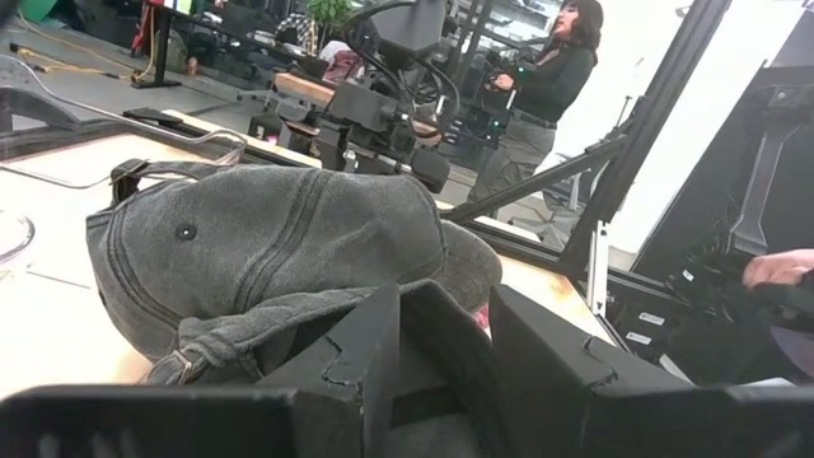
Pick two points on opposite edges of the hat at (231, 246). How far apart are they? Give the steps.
Physical size ≈ 16.7 cm
Opposite edges: (93, 267), (438, 215)
Size in pixels = sqrt((438 - 93)^2 + (267 - 215)^2) = 349 px
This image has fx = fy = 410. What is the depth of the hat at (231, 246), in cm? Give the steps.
Distance = focal length * physical size / size in pixels = 410 * 16.7 / 349 = 19.6 cm
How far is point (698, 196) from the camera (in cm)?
264.4
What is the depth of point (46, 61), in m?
3.365
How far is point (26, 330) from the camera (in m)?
0.257
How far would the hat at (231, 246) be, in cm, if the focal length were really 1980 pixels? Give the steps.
Distance = focal length * physical size / size in pixels = 1980 * 16.7 / 349 = 94.7 cm
